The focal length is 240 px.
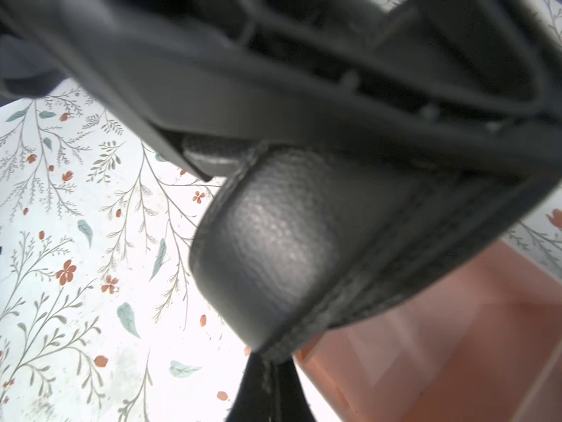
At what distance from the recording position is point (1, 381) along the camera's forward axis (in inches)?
7.01

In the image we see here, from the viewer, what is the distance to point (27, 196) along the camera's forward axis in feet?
0.77

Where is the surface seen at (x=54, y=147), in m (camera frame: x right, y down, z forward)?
(-0.252, -0.066, 0.252)

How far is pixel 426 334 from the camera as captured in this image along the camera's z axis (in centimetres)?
16.9

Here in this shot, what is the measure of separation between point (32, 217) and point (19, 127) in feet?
0.41

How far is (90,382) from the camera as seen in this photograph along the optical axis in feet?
0.57

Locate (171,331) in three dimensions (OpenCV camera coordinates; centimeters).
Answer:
(-8.6, 8.7, 18.3)

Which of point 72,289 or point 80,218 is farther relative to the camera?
point 80,218

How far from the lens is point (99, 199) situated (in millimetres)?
226

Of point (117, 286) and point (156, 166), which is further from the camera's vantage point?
point (156, 166)

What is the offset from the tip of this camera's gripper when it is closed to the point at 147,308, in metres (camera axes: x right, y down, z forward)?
(-0.106, 0.025, 0.094)

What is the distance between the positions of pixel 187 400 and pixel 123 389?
0.05 meters

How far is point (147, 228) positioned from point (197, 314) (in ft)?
0.29

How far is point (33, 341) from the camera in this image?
186 millimetres

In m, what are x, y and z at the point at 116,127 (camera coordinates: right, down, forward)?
(-0.184, -0.087, 0.256)

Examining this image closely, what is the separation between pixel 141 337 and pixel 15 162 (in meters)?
0.24

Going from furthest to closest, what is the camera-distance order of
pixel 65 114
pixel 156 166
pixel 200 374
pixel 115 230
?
pixel 65 114, pixel 156 166, pixel 115 230, pixel 200 374

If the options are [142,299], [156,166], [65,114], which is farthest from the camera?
[65,114]

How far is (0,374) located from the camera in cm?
18.0

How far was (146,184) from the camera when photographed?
0.751 ft

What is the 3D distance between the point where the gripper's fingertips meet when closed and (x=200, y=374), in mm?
113

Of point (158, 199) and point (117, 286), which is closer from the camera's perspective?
point (117, 286)

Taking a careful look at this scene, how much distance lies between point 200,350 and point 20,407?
0.14m

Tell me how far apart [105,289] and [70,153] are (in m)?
0.15

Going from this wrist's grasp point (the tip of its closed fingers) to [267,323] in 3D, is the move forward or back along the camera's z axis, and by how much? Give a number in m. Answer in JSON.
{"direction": "back", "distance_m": 0.043}

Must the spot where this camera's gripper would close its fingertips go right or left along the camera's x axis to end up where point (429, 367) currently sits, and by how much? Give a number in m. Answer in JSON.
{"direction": "right", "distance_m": 0.102}

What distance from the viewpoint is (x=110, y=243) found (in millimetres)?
210
